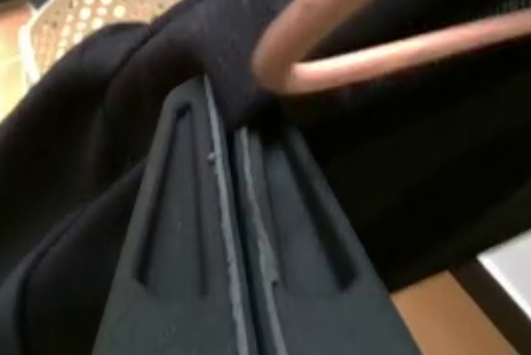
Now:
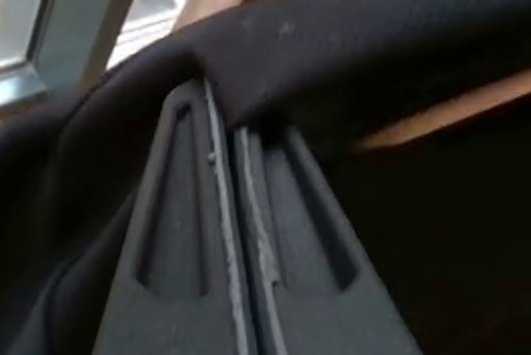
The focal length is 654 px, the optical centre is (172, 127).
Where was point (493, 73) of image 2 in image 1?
moved
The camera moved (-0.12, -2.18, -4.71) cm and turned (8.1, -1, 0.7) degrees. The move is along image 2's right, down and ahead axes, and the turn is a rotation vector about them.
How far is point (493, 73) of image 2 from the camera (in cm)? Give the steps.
Same point in image 1: it moved, so can't triangulate
Depth by eye ~ 13.6 cm
